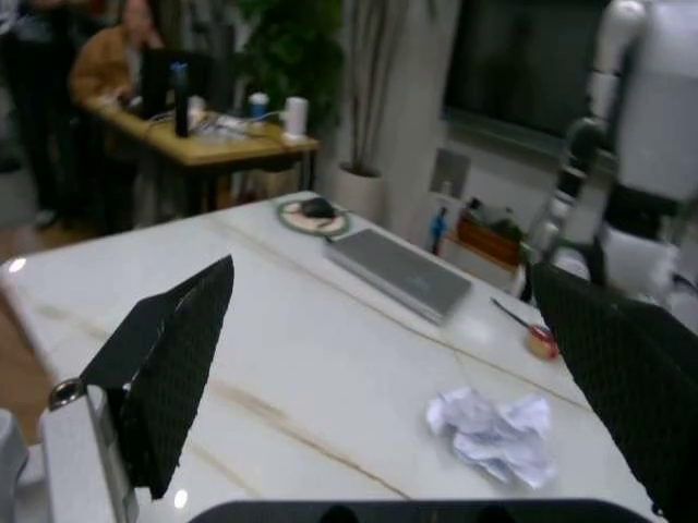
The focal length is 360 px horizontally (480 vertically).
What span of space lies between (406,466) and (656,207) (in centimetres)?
71.7

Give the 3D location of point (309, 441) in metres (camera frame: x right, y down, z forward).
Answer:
(-0.046, 0.172, 0.455)

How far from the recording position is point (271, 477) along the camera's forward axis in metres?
0.41

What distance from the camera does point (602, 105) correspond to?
0.79 meters

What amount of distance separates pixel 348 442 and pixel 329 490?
0.06m

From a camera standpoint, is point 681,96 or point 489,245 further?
point 489,245

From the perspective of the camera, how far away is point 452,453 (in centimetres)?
47.0

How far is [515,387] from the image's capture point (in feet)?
1.94

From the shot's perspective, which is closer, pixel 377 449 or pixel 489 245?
pixel 377 449

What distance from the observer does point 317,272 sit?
0.79 m

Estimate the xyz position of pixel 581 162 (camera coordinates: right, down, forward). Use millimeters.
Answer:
(564, -180, 830)

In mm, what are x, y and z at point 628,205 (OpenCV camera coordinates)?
(633, -98, 776)

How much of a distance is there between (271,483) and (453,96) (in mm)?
2293

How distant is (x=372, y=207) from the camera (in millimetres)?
2656

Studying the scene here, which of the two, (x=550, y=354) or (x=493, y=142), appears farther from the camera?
(x=493, y=142)

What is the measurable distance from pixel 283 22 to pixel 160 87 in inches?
50.25

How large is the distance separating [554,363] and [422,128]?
84.11 inches

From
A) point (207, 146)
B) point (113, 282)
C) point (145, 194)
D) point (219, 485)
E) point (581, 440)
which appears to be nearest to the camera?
point (219, 485)

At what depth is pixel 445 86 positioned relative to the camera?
233.5 cm

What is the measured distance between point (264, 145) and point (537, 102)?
5.062ft

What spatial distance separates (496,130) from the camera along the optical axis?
7.078ft

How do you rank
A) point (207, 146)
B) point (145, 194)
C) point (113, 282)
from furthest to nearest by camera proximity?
point (145, 194) > point (207, 146) > point (113, 282)

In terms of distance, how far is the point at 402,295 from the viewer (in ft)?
2.41
